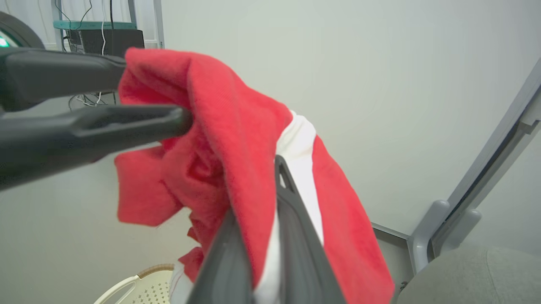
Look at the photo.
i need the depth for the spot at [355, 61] About 49.9cm
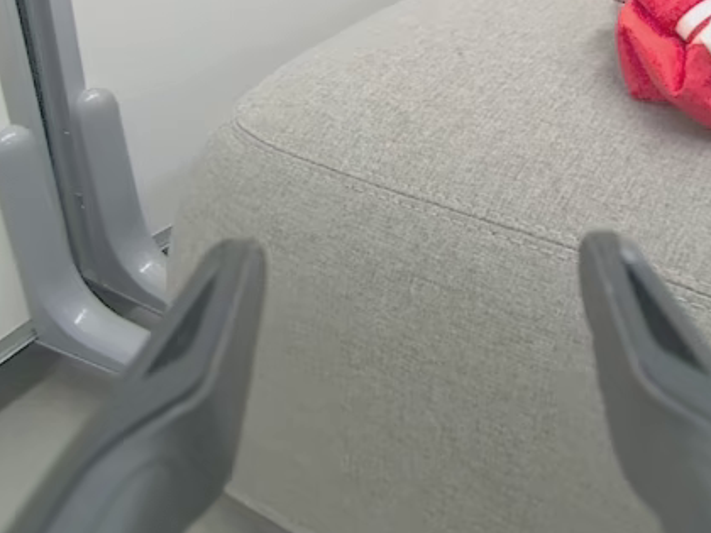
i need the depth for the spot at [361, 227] About 36.3cm
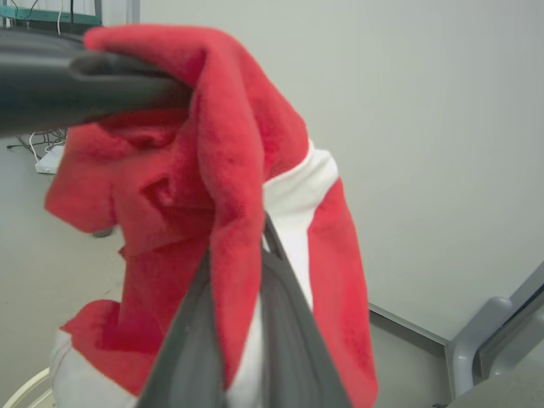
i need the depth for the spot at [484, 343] About 62.7cm
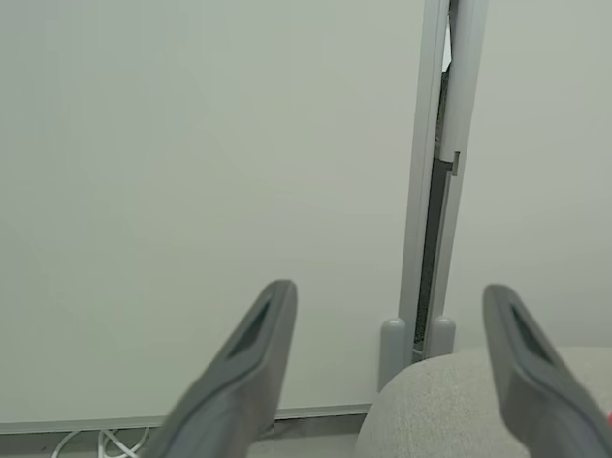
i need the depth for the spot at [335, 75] About 60.7cm
